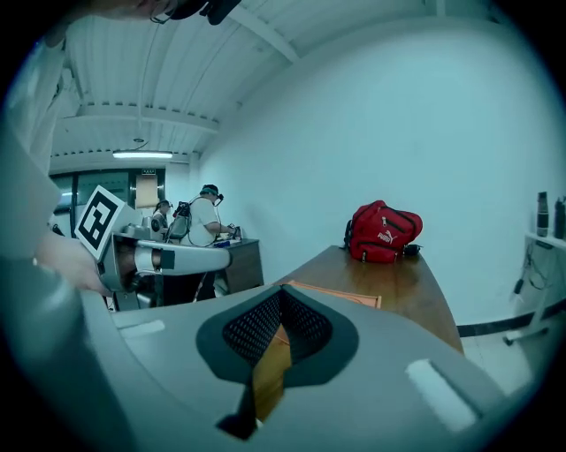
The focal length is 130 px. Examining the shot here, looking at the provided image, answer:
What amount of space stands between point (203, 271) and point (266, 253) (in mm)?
1428

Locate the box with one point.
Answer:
(353,298)

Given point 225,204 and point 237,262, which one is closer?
point 237,262

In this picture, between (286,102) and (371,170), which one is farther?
(286,102)

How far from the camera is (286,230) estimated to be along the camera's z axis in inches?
50.49

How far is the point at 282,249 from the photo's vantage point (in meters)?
1.346

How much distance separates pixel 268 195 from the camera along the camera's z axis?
1389 millimetres

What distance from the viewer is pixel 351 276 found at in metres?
0.487

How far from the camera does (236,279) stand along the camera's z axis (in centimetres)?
135.1

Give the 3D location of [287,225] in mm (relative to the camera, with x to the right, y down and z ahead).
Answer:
(40, 20, 1265)

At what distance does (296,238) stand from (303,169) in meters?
0.613

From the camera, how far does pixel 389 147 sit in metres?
0.638

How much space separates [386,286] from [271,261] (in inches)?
49.18

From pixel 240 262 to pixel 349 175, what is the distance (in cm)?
132.7

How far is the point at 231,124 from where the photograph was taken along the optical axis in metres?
1.770

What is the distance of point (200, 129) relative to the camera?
1843mm

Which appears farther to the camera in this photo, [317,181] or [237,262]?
[237,262]

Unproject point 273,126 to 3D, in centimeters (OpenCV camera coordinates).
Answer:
(-10.4, -102.3, 122.4)
